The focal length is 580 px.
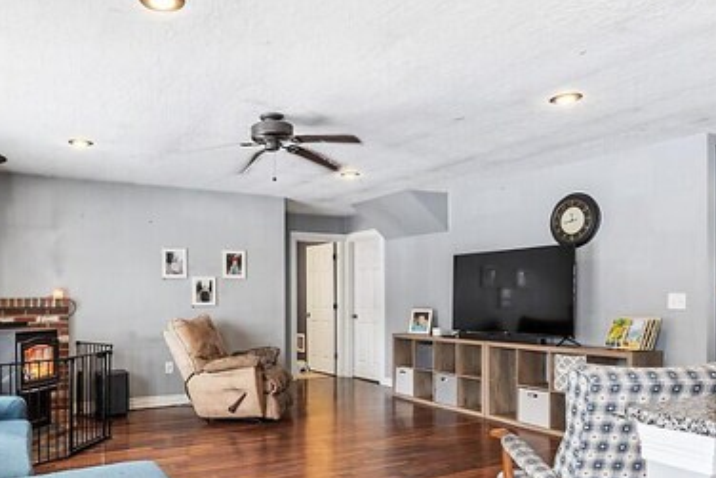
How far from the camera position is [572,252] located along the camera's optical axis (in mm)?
5215

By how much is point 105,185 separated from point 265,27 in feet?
13.3

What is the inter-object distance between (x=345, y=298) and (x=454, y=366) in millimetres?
2736

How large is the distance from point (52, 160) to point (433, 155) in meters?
3.38

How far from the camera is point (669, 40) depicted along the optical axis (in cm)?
306

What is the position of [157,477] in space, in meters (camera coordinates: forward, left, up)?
(2.22, 0.83, -0.98)

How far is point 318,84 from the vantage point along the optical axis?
3.39m

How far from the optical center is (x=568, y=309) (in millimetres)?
5181

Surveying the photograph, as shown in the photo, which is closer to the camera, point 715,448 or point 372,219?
point 715,448

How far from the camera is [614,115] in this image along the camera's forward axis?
4200 millimetres

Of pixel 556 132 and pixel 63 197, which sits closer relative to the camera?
pixel 556 132

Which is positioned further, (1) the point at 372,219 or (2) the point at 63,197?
(1) the point at 372,219

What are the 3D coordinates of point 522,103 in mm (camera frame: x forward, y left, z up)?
(3912, -1001, 828)

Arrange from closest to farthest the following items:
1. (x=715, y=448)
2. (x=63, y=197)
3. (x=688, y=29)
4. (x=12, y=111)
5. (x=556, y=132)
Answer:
(x=715, y=448) → (x=688, y=29) → (x=12, y=111) → (x=556, y=132) → (x=63, y=197)

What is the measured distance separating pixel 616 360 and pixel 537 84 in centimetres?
254

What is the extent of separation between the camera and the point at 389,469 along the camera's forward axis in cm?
392

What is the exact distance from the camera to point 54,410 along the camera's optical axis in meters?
5.19

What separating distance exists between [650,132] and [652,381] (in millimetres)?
3102

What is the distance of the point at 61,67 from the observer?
9.81ft

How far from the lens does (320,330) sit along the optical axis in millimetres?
8884

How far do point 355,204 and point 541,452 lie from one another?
4017mm

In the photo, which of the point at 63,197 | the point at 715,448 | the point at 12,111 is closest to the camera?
the point at 715,448

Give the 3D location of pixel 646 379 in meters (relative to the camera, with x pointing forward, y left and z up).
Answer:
(2.06, -0.96, -0.48)
